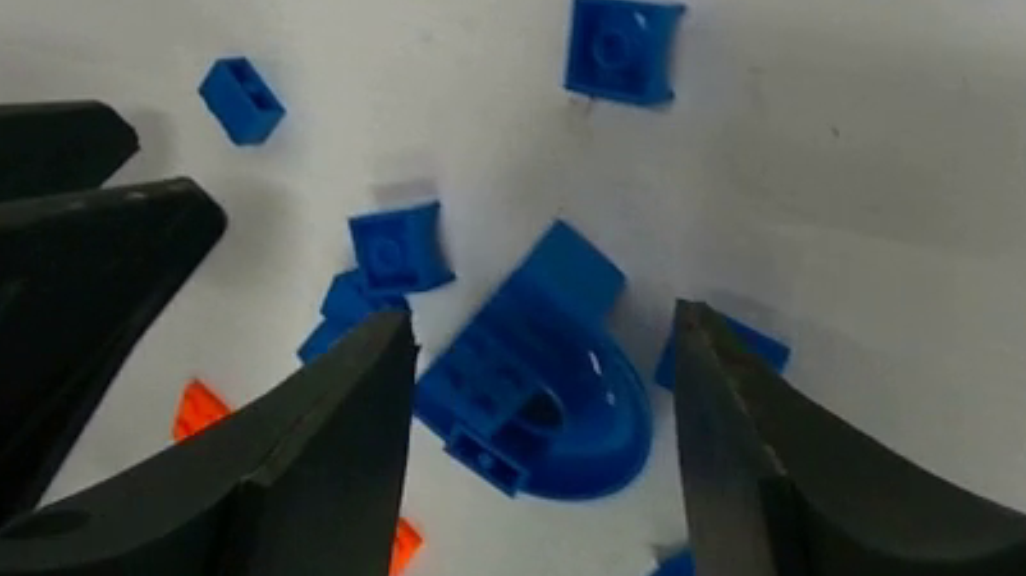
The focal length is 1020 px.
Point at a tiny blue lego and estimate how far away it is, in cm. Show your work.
Position in the image: (620, 37)
Endpoints: (568, 43), (669, 56)
Apparent span = √((669 - 568)² + (56 - 43)²) = 102 px
Real span ≈ 1.7 cm
Depth = focal length · real span / apparent span = 1020 · 1.7 / 102 = 17.0 cm
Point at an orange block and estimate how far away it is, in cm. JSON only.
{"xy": [200, 395], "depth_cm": 23.5}
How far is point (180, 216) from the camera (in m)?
0.177
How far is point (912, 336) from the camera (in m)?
0.152
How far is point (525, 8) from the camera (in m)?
0.174
